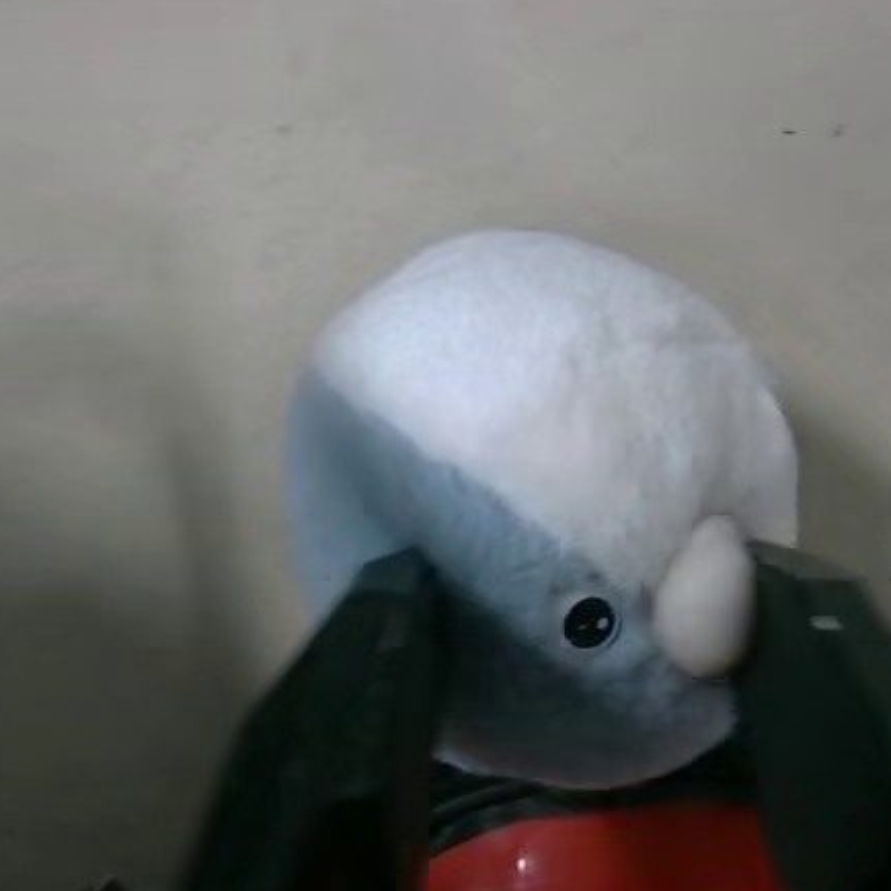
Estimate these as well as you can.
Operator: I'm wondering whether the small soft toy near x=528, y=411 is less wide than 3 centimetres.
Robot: No
